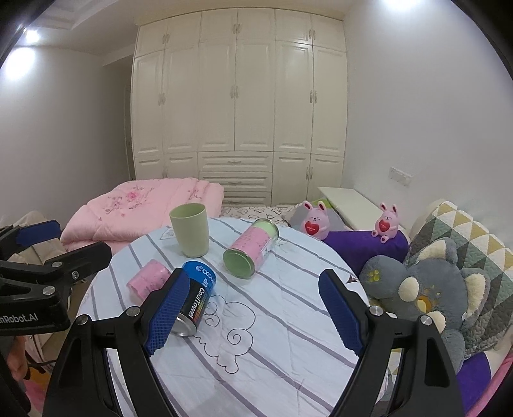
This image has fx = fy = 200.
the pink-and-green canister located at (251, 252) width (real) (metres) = 0.060
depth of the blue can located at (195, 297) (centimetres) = 24.9
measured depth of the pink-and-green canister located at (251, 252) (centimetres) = 34.1
